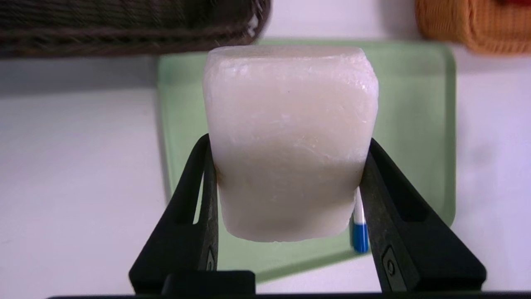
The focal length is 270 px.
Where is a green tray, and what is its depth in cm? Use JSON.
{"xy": [413, 65], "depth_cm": 35.8}
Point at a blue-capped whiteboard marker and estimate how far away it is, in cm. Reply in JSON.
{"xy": [360, 234], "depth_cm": 33.4}
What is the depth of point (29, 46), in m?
0.155
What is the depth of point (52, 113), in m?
0.247
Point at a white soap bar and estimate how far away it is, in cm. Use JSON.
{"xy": [290, 94], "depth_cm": 8.5}
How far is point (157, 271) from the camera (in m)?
0.061
